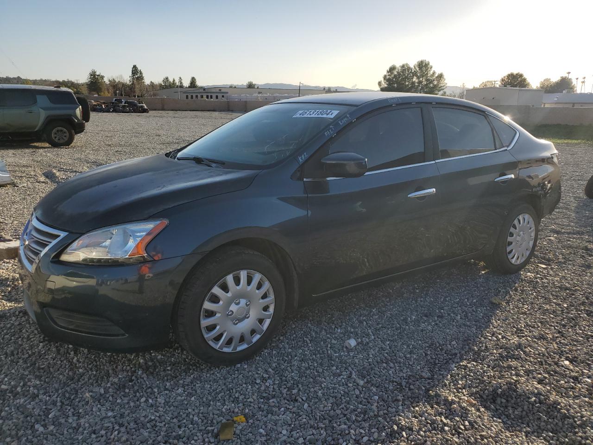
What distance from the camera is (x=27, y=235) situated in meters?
3.11

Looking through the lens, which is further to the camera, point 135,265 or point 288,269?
point 288,269

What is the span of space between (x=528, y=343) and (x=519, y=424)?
1008 mm

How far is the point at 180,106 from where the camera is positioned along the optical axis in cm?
5584

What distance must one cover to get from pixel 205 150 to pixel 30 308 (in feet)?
5.71

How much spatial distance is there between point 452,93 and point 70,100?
223ft

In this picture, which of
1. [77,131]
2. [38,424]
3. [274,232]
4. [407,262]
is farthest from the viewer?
[77,131]

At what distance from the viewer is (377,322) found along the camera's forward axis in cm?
374

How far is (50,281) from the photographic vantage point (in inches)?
106

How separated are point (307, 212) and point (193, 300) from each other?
965 mm

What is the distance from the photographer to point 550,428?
8.44ft

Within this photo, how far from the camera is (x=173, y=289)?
108 inches

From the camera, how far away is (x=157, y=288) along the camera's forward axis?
269 centimetres

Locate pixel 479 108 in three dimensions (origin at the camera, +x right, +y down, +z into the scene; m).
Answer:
(1.76, -1.09, 4.54)

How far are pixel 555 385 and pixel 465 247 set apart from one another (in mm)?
1587

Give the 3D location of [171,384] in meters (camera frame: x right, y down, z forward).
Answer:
(-0.76, 0.98, 2.88)

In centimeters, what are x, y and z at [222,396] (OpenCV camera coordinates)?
(-43, 102, 279)

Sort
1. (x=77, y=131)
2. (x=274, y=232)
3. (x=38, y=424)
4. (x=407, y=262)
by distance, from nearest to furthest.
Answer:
(x=38, y=424), (x=274, y=232), (x=407, y=262), (x=77, y=131)

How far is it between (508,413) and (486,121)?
2.83 metres

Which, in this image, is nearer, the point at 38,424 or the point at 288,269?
the point at 38,424

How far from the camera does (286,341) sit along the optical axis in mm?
3420

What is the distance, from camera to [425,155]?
12.8ft

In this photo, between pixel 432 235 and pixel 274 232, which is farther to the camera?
pixel 432 235
